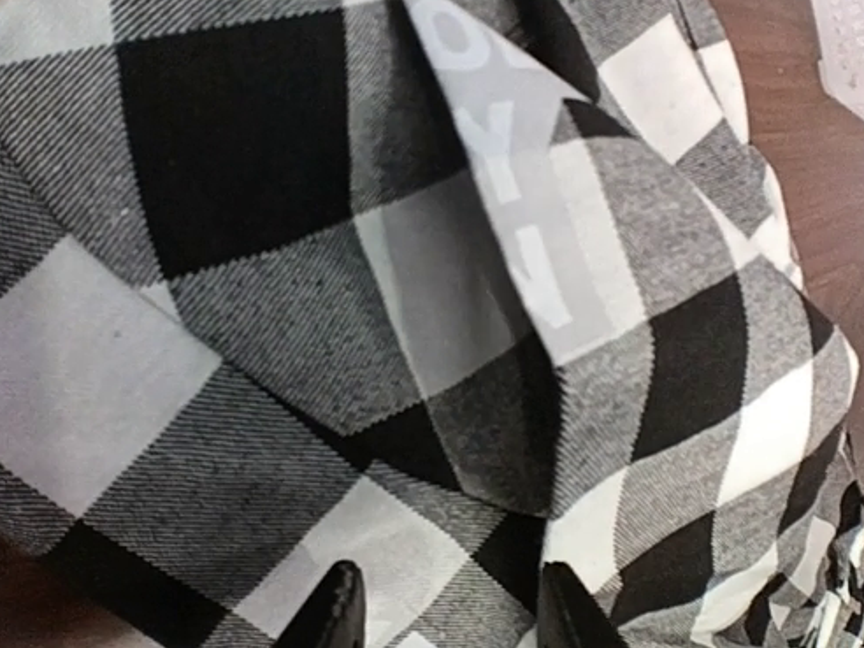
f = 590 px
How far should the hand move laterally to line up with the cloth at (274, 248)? Left: 3.0 centimetres
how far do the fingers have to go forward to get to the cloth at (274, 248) 2.7 centimetres
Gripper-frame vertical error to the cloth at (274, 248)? Up: 5.2 centimetres
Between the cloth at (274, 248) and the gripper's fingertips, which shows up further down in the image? The gripper's fingertips
